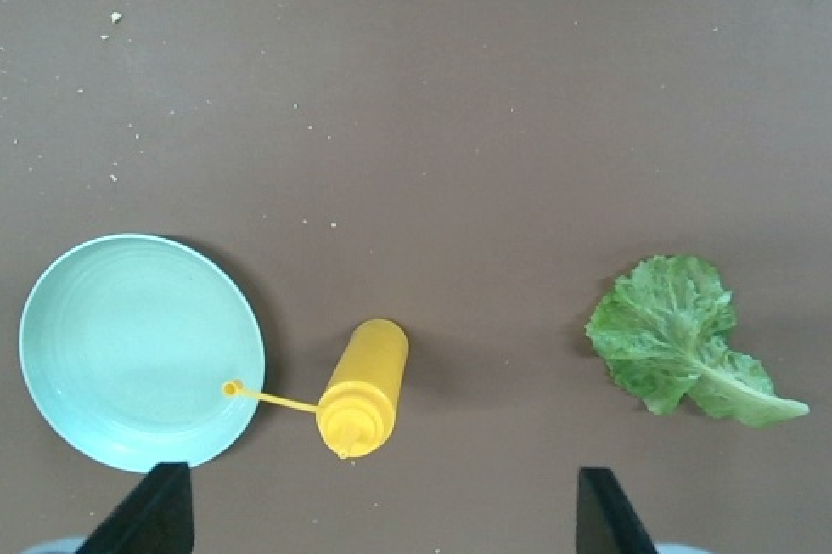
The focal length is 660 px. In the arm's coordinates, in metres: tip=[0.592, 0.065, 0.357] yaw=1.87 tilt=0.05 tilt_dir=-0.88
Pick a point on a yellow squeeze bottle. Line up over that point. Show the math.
Yellow squeeze bottle: at (355, 410)
Going straight down, the gripper lands at: (438, 256)
Gap right in the image ≈ -0.044 m
Gap up in the image ≈ -0.067 m
Image right, in the arm's axes = (cos(yaw), sin(yaw)) = (cos(1.87), sin(1.87)) = (-0.295, 0.956)
Image up, in the arm's axes = (-sin(yaw), cos(yaw)) = (-0.956, -0.295)
Move = gap right * image right + gap up * image up = -0.044 * (-0.295, 0.956) + (-0.067) * (-0.956, -0.295) = (0.077, -0.022) m
Goal = tip + move = (0.592, 0.065) + (0.077, -0.022) = (0.669, 0.043) m
Length of the move = sqrt(0.077^2 + (-0.022)^2) = 0.080 m
Lined up before moving (within 0.02 m)? 0.080 >= 0.02, so no
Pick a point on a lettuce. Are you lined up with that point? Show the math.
Lettuce: at (661, 325)
Going straight down, the gripper lands at: (438, 256)
Gap right in the image ≈ 0.171 m
Gap up in the image ≈ -0.052 m
Image right, in the arm's axes = (cos(yaw), sin(yaw)) = (cos(1.87), sin(1.87)) = (-0.295, 0.956)
Image up, in the arm's axes = (-sin(yaw), cos(yaw)) = (-0.956, -0.295)
Move = gap right * image right + gap up * image up = 0.171 * (-0.295, 0.956) + (-0.052) * (-0.956, -0.295) = (-0.001, 0.179) m
Goal = tip + move = (0.592, 0.065) + (-0.001, 0.179) = (0.591, 0.244) m
Length of the move = sqrt((-0.001)^2 + 0.179^2) = 0.179 m
Lined up (within 0.02 m)? 0.179 >= 0.02, so no
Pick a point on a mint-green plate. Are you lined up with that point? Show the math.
Mint-green plate: at (136, 328)
Going straight down, the gripper lands at: (438, 256)
Gap right in the image ≈ -0.248 m
Gap up in the image ≈ -0.060 m
Image right, in the arm's axes = (cos(yaw), sin(yaw)) = (cos(1.87), sin(1.87)) = (-0.295, 0.956)
Image up, in the arm's axes = (-sin(yaw), cos(yaw)) = (-0.956, -0.295)
Move = gap right * image right + gap up * image up = -0.248 * (-0.295, 0.956) + (-0.060) * (-0.956, -0.295) = (0.131, -0.219) m
Goal = tip + move = (0.592, 0.065) + (0.131, -0.219) = (0.723, -0.154) m
Length of the move = sqrt(0.131^2 + (-0.219)^2) = 0.255 m
Lined up (within 0.02 m)? 0.255 >= 0.02, so no
